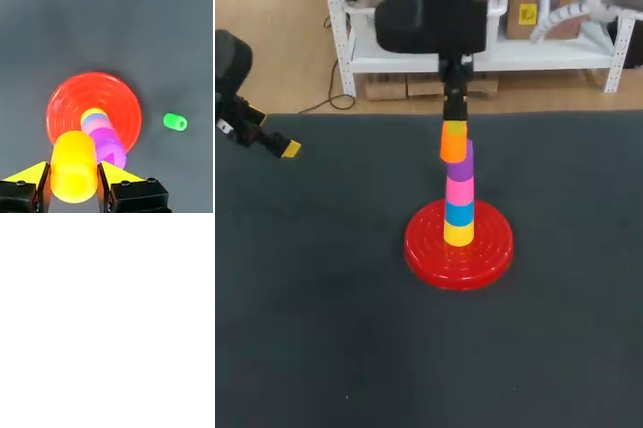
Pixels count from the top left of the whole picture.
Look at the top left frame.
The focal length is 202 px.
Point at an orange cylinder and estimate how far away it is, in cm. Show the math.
Location: (74, 167)
Endpoints: (50, 166), (96, 166)
Size in the image = 96 - 50 = 46 px
Physical size ~ 2.6 cm
Distance = focal length * physical size / size in the image = 202 * 2.6 / 46 = 11.4 cm
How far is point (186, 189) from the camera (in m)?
0.37
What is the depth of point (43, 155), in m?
0.37
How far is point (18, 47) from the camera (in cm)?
36.4
